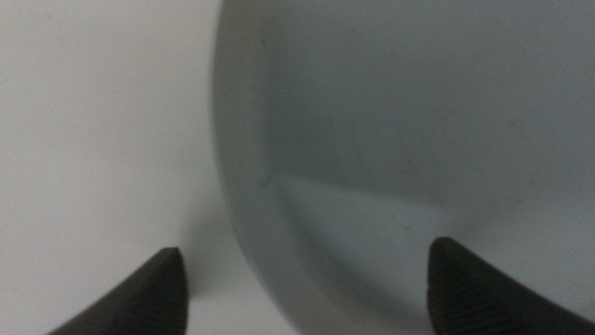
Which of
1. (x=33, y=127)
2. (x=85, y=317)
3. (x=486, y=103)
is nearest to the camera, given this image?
(x=85, y=317)

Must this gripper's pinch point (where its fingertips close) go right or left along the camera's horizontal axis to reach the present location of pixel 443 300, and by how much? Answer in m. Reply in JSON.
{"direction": "right", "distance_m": 0.034}

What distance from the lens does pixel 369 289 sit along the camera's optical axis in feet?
0.448

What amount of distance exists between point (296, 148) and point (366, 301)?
0.054 m

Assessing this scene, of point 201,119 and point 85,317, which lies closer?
point 85,317

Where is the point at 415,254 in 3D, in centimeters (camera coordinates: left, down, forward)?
(-3.9, 2.9, 14.0)

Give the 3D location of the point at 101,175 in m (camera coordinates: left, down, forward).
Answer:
(0.057, 0.002, 0.123)

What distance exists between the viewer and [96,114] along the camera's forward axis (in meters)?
0.122

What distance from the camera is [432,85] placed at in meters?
0.140

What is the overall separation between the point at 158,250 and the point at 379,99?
8.3 centimetres

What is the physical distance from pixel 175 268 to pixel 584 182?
0.143 metres

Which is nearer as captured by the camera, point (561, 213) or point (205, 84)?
point (205, 84)

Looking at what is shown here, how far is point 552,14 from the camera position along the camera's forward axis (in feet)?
0.488

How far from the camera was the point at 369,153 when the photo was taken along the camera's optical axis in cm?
13.6

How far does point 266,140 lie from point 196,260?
0.138 ft

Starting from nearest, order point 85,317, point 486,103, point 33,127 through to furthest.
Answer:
point 85,317 < point 33,127 < point 486,103

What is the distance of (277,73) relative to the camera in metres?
0.131

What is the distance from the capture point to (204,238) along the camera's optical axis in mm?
128

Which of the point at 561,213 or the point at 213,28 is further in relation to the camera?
the point at 561,213

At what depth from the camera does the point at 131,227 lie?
0.408 feet

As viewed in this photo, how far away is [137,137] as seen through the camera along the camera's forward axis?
0.408 feet

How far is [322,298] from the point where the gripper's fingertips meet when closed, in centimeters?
2.0

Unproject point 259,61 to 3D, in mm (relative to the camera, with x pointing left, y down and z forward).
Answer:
(11, -32, 129)

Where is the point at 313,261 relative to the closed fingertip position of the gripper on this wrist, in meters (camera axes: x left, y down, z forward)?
(-0.001, -0.001, 0.015)

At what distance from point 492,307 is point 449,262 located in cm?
1.9

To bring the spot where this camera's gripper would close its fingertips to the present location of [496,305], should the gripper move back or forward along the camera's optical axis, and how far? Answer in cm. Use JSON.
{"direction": "back", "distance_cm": 3.5}
